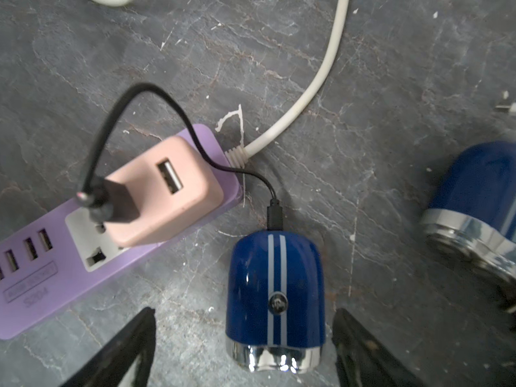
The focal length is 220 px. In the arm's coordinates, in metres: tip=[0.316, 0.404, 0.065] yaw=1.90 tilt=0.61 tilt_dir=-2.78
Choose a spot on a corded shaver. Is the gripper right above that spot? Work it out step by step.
Corded shaver: pixel (275, 295)
Where the gripper would land: (249, 302)
Gap right in the image ≈ 0.014 m
Gap up in the image ≈ 0.004 m
Image right, in the arm's axes = (cos(yaw), sin(yaw)) = (cos(1.90), sin(1.90)) = (-0.323, 0.946)
Image up, in the arm's axes = (-sin(yaw), cos(yaw)) = (-0.946, -0.323)
Move = gap right * image right + gap up * image up = 0.014 * (-0.323, 0.946) + 0.004 * (-0.946, -0.323) = (-0.008, 0.012) m
Goal = tip + move = (0.316, 0.404) + (-0.008, 0.012) = (0.308, 0.416) m
Distance to move = sqrt((-0.008)^2 + 0.012^2) = 0.014 m
Lined up (within 0.02 m)? 0.014 < 0.02, so yes
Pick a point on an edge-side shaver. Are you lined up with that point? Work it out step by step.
Edge-side shaver: pixel (491, 214)
Where the gripper would land: (249, 302)
Gap right in the image ≈ 0.126 m
Gap up in the image ≈ 0.045 m
Image right, in the arm's axes = (cos(yaw), sin(yaw)) = (cos(1.90), sin(1.90)) = (-0.323, 0.946)
Image up, in the arm's axes = (-sin(yaw), cos(yaw)) = (-0.946, -0.323)
Move = gap right * image right + gap up * image up = 0.126 * (-0.323, 0.946) + 0.045 * (-0.946, -0.323) = (-0.083, 0.105) m
Goal = tip + move = (0.316, 0.404) + (-0.083, 0.105) = (0.233, 0.509) m
Distance to move = sqrt((-0.083)^2 + 0.105^2) = 0.134 m
Lined up (within 0.02 m)? 0.134 >= 0.02, so no
